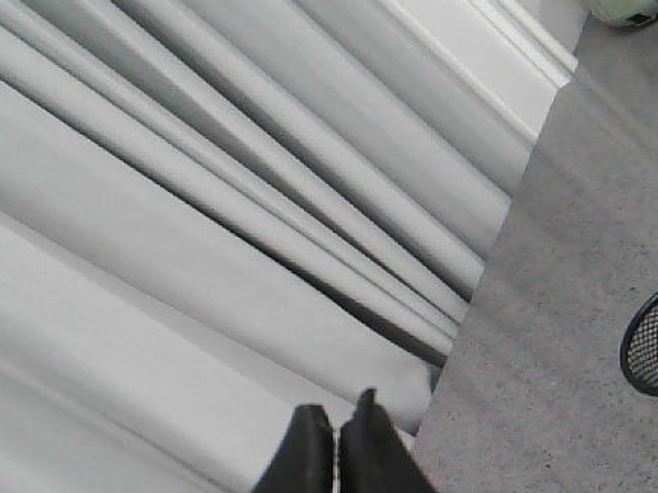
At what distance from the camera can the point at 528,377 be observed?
0.697m

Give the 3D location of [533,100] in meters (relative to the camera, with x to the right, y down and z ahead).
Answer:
(0.311, -0.222, 1.134)

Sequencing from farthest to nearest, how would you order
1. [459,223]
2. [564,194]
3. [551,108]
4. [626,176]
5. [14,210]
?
[551,108]
[459,223]
[564,194]
[626,176]
[14,210]

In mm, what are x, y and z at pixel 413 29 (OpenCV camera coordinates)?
(121, -310, 1067)

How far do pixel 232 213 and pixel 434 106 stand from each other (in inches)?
15.91

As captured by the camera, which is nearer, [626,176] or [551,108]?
[626,176]

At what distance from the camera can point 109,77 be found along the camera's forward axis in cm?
78.8

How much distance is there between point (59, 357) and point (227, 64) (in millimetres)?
402

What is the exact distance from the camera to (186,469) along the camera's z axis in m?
0.711

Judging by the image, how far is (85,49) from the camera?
823mm

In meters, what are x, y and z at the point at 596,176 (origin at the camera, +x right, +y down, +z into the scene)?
(0.305, -0.080, 0.848)

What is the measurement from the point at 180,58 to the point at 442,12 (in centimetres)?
41.5

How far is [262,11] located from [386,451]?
2.991 feet

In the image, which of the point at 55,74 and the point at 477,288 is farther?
the point at 477,288

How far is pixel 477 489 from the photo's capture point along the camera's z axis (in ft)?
2.135

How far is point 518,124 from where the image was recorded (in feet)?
3.682

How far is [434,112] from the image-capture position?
1.077m

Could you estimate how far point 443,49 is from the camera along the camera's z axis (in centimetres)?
108.0

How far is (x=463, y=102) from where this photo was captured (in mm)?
1092

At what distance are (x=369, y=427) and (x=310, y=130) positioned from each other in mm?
832

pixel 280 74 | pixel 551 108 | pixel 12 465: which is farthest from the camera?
pixel 551 108

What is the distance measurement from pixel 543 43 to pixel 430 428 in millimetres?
665

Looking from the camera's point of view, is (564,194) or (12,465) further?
(564,194)
